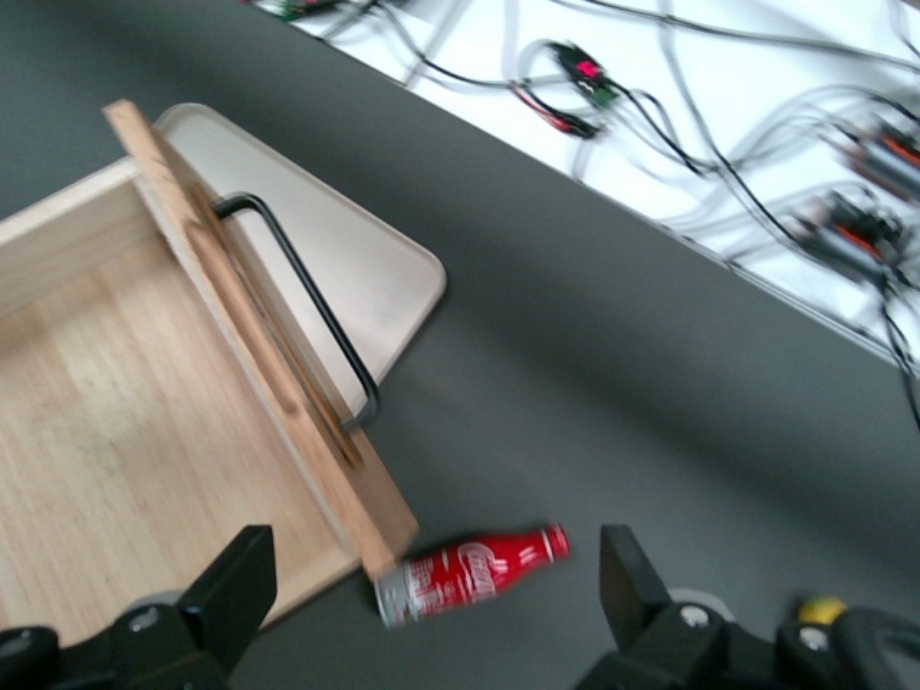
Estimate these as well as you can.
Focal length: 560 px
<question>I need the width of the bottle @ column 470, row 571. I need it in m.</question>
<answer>0.055 m</answer>
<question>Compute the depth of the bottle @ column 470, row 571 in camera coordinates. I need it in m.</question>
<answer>0.527 m</answer>
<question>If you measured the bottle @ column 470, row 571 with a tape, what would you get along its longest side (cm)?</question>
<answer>19.1 cm</answer>
